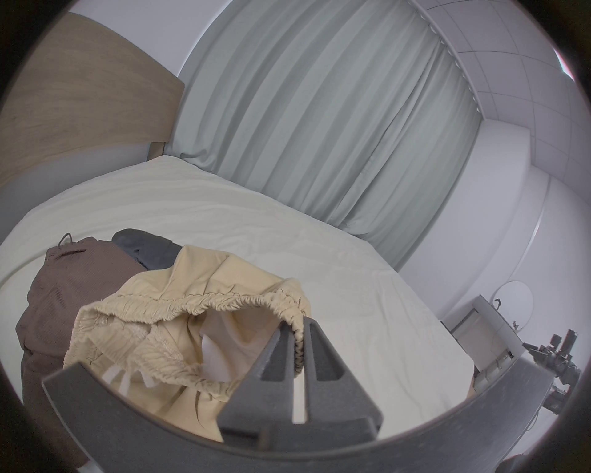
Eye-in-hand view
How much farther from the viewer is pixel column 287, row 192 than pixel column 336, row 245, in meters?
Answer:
roughly 0.22 m
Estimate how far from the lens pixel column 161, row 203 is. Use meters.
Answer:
roughly 0.41 m
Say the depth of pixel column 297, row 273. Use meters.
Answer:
roughly 0.50 m
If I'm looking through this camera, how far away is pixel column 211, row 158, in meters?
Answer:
roughly 0.93 m
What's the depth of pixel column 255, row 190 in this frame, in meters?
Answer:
roughly 1.13 m
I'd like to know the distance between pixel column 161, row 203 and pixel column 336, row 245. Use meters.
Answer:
roughly 0.89 m
